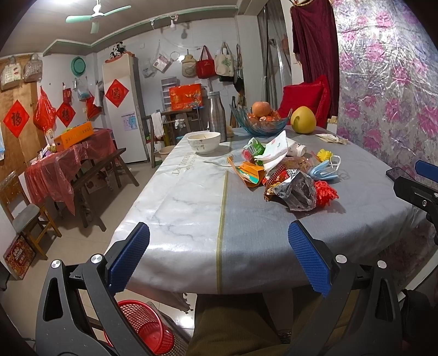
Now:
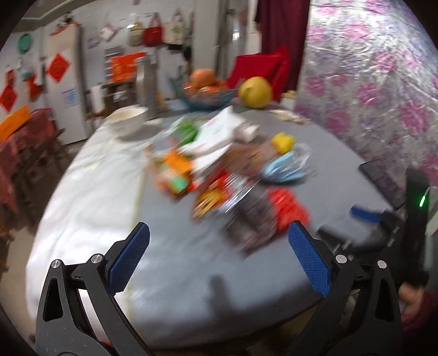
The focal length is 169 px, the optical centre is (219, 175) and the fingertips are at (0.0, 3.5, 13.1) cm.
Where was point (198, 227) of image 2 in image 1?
[268, 202]
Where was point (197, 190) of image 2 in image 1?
[267, 182]
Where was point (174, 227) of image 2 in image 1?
[252, 203]
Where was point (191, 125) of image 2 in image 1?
[259, 143]
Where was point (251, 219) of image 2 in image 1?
[301, 194]
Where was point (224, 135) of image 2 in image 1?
[282, 147]
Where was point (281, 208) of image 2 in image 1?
[319, 189]
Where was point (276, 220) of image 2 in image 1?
[317, 197]
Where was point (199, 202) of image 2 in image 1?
[269, 188]
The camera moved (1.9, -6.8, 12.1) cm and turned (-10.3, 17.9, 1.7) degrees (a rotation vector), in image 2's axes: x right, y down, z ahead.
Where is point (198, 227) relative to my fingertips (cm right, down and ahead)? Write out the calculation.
In image 1: (268, 202)
Lens distortion: small
With the camera's turn undone = (268, 202) rotated by (10.3, -17.9, -1.7) degrees = (214, 170)
Disparity in y = 170 - 227 = -57 px
Pixels from centre = 170 - 175 = -5 px
Depth = (focal length * move down - pixels from centre * move ahead) / disparity = (169 * (-6.8) - (-5) * 12.1) / (-57) = (-1149.2 - (-60.5)) / (-57) = -1088.7 / (-57) = 19.1 cm
Right of the camera ~ -2.4 cm
Down from the camera ~ 6.1 cm
Offset = (right, down, depth) - fingertips = (-2.4, 6.1, 19.1) - (0.0, 3.5, 13.1) = (-2.4, 2.6, 6.0) cm
Between the fingers? no
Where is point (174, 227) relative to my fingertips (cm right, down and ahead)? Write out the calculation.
In image 1: (252, 203)
Lens distortion: small
With the camera's turn undone = (252, 203) rotated by (10.3, -17.9, -1.7) degrees = (199, 172)
Disparity in y = 172 - 227 = -55 px
Pixels from centre = 172 - 175 = -3 px
Depth = (focal length * move down - pixels from centre * move ahead) / disparity = (169 * (-6.8) - (-3) * 12.1) / (-55) = (-1149.2 - (-36.3)) / (-55) = -1112.9 / (-55) = 20.2 cm
Right of the camera ~ -5.7 cm
Down from the camera ~ 6.6 cm
Offset = (right, down, depth) - fingertips = (-5.7, 6.6, 20.2) - (0.0, 3.5, 13.1) = (-5.7, 3.1, 7.1) cm
Between the fingers? no
